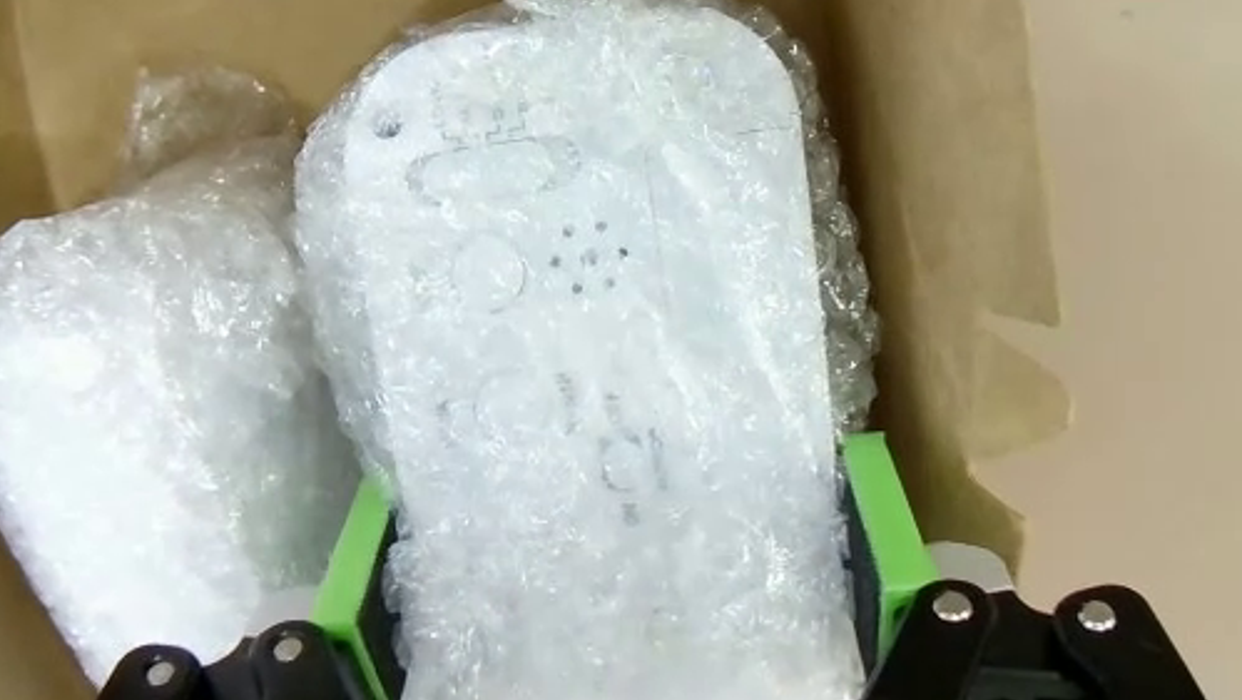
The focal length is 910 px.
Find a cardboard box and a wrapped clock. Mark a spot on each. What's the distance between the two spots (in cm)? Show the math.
Cardboard box: at (909, 46), depth ≈ 12.8 cm
Wrapped clock: at (573, 372), depth ≈ 12.1 cm
Offset in the image plane ≈ 6.8 cm
Depth offset = 12.8 − 12.1 = 0.7 cm
Total distance = √(offset in the image plane² + depth offset²) = √(6.8² + 0.7²) = 6.8 cm
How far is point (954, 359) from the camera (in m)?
0.13
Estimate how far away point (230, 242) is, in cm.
12.7
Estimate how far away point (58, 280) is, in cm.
11.1
